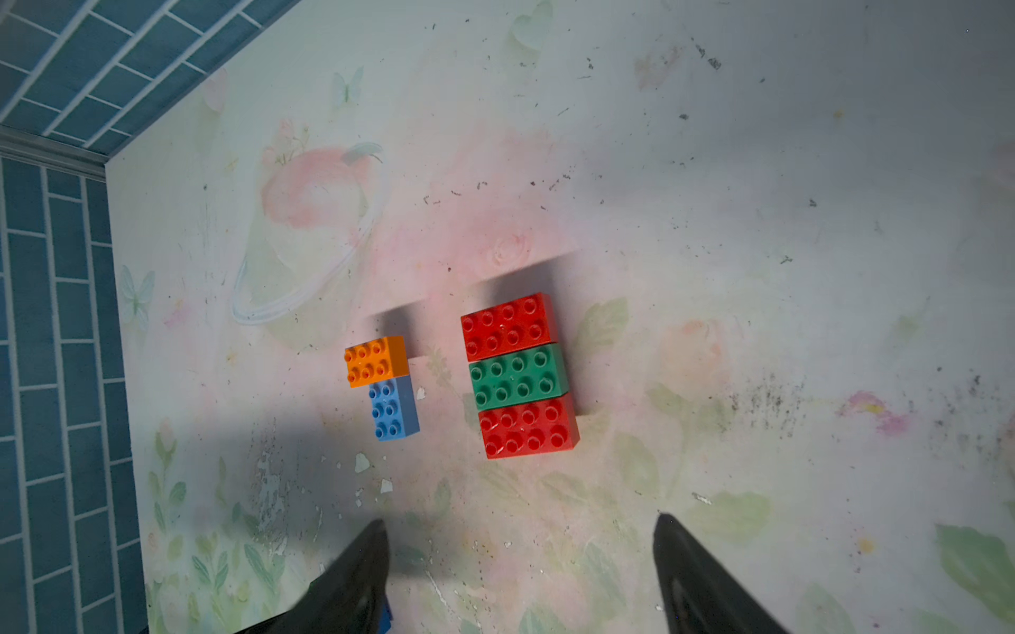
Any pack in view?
No
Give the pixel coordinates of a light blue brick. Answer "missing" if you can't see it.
column 393, row 408
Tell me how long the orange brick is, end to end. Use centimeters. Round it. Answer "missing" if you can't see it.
5 cm
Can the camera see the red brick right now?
Yes
